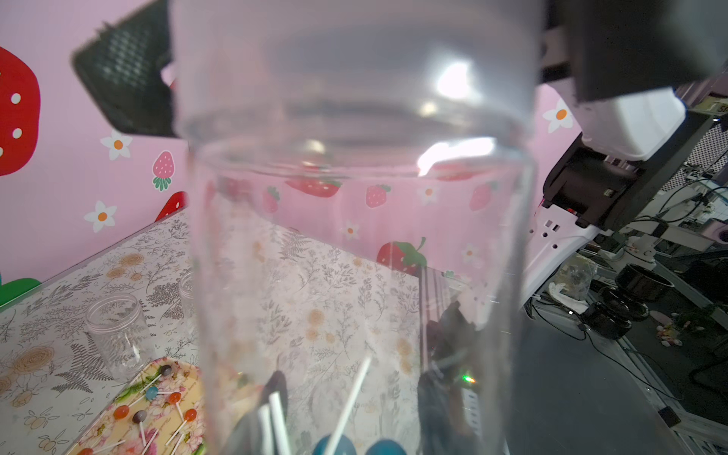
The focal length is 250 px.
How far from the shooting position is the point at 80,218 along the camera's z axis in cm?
49.2

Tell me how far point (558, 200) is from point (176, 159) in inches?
32.53

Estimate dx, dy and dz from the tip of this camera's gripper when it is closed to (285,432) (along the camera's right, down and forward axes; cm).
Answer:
(-1.9, -0.1, -2.7)

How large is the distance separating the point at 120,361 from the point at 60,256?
0.855 feet

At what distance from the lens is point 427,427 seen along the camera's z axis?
0.067 meters

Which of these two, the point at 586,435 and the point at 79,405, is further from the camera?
the point at 586,435

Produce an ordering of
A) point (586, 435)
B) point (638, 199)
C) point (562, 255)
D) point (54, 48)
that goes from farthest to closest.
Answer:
point (586, 435) → point (54, 48) → point (562, 255) → point (638, 199)

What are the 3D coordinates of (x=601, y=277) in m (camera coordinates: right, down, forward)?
(0.821, 0.127, 0.842)

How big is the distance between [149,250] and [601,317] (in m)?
1.131

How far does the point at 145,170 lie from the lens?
598mm

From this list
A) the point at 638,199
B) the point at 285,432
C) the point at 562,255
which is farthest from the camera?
the point at 562,255

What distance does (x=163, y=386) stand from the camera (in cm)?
37.4

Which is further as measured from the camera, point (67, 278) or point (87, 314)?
point (67, 278)

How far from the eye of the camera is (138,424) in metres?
0.331

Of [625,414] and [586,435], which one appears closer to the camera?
[586,435]

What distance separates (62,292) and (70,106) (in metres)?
0.308

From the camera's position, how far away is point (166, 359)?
0.401 meters

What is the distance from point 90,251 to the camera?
1.719 feet

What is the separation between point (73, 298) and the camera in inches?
17.72

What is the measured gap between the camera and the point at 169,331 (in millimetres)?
441

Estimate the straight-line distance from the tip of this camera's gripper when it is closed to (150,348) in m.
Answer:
0.466

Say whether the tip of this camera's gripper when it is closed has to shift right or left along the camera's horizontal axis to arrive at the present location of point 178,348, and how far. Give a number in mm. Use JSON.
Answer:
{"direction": "left", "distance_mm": 293}

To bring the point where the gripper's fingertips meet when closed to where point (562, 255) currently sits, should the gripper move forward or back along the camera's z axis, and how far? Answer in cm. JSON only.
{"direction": "forward", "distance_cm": 23.2}

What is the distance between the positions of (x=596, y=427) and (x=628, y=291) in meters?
0.343

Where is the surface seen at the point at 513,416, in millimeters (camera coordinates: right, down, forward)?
(282, 298, 449)

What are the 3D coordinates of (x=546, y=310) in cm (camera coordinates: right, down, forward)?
(53.1, 19.3, 70.3)

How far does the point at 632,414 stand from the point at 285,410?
77.1 cm
